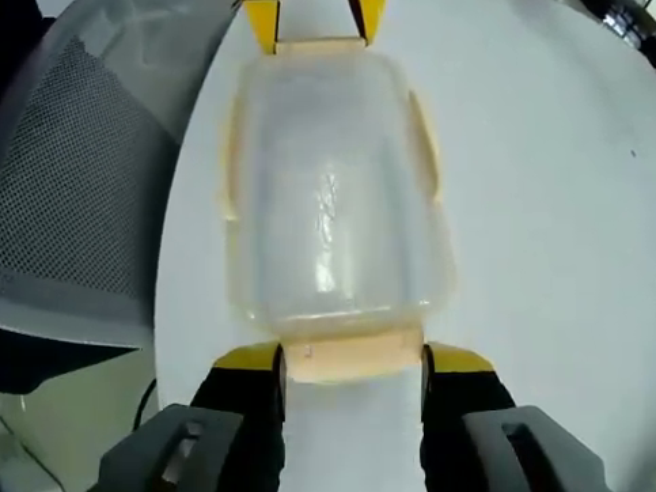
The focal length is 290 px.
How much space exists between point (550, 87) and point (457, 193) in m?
0.25

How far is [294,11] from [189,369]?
0.42m

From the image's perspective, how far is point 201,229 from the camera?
0.717ft

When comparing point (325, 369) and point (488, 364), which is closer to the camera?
point (488, 364)

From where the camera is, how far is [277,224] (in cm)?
19.5

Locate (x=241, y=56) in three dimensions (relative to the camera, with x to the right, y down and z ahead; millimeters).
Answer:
(-104, -213, 266)

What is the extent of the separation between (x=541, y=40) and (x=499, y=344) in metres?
0.47

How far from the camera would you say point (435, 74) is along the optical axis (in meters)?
0.25

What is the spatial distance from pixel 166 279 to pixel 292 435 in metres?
0.16

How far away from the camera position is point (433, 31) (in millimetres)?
272

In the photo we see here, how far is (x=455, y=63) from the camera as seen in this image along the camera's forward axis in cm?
25.6

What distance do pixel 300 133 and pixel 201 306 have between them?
0.492 feet

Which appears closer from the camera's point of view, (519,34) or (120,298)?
(120,298)

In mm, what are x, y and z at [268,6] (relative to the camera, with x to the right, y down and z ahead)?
(-40, -144, 127)

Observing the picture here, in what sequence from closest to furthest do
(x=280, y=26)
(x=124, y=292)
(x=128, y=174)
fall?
(x=124, y=292)
(x=128, y=174)
(x=280, y=26)

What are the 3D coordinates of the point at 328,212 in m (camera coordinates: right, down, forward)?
(0.000, -0.023, 0.196)

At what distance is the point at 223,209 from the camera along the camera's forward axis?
22.0 cm

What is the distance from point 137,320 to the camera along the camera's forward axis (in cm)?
19.6

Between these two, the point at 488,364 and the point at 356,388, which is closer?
the point at 488,364

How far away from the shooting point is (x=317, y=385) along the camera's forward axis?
0.19 metres

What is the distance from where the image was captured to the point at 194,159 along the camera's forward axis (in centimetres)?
23.4

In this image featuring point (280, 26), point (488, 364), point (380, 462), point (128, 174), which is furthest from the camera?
point (280, 26)

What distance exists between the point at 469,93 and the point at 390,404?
30.0 centimetres
